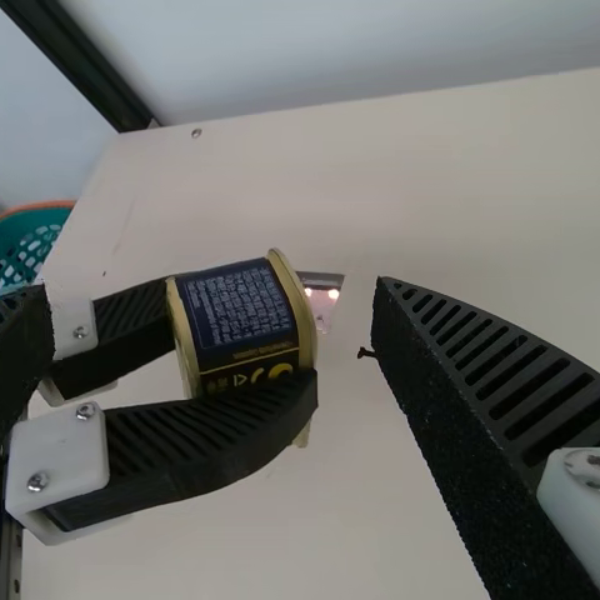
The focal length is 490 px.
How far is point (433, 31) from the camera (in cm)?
44.4
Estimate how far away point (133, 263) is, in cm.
54.8
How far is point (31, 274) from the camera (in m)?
0.904
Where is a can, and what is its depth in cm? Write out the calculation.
Position in the image: (240, 315)
Opposite edges: (175, 338), (307, 305)
Span in pixels = √((307 - 175)² + (338 - 305)²) = 136 px
Actual span ≈ 5.0 cm
Distance from the camera = focal length × actual span / span in pixels = 490 × 5.0 / 136 = 18.0 cm
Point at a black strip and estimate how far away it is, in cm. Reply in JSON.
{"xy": [49, 25], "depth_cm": 55.8}
